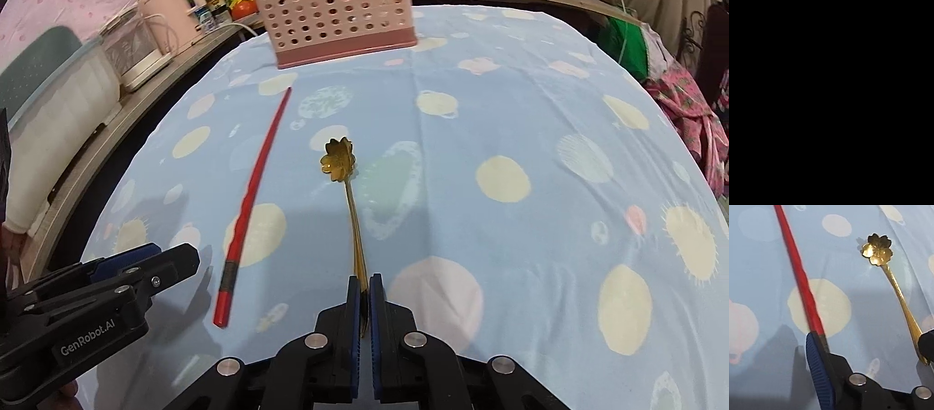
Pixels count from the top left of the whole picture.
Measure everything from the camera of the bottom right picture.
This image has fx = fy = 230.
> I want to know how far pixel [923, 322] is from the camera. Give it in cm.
19.1 cm
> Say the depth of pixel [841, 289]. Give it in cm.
17.4 cm
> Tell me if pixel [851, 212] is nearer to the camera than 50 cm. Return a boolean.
true
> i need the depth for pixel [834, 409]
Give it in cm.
7.6 cm
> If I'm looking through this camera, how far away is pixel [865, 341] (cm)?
16.2 cm
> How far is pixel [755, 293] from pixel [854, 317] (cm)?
7.3 cm
